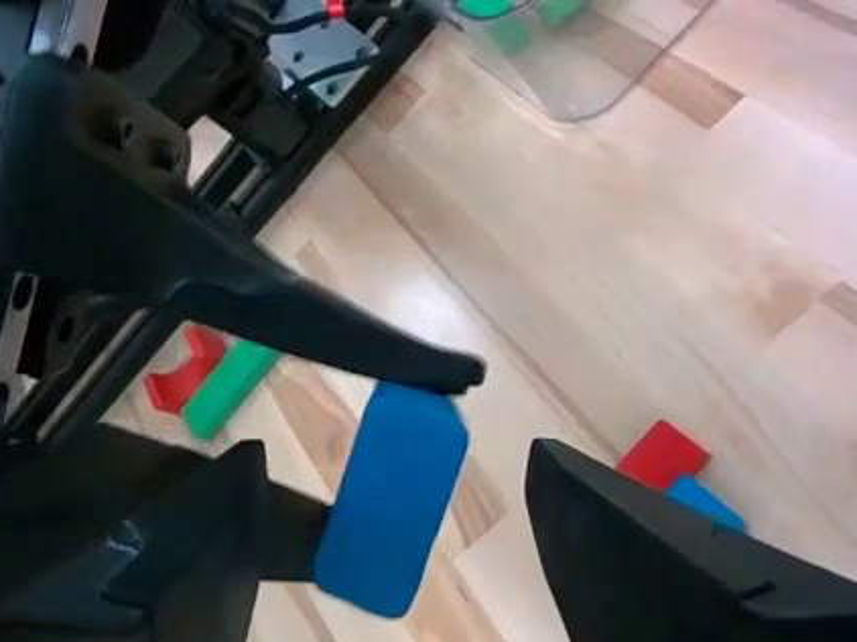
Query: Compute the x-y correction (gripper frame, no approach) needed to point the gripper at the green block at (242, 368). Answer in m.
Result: 0.085 m to the left, 0.109 m down.
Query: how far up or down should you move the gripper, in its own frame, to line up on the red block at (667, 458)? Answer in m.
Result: 0.085 m down.
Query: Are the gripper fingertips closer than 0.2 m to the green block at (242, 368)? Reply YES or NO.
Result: NO.
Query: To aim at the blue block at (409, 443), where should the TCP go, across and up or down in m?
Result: 0.002 m to the left, 0.011 m up.
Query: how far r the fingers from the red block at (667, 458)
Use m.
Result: 0.219 m.
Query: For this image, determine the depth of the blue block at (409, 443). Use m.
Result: 0.095 m.
